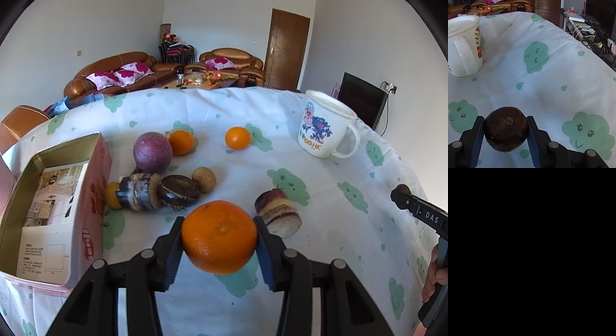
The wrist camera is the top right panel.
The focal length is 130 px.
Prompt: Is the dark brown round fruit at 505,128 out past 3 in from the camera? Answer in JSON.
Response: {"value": true}

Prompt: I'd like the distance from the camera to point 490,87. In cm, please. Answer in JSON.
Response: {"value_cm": 20.8}

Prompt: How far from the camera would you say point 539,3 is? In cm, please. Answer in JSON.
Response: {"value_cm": 357.2}

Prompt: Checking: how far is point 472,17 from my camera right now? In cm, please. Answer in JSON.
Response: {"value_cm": 20.3}

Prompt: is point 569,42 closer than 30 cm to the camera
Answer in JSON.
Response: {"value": true}

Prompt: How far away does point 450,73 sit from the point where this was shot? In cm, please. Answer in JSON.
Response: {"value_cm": 23.0}

